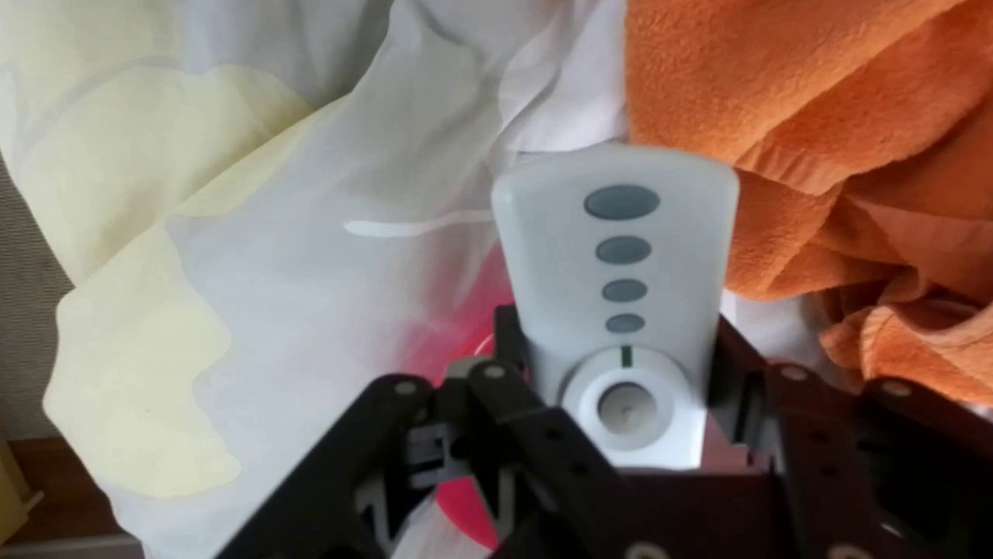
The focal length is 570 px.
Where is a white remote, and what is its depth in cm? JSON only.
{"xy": [615, 212], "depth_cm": 12.4}
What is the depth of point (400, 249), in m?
0.233
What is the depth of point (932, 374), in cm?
23.2
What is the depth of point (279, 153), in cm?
22.2
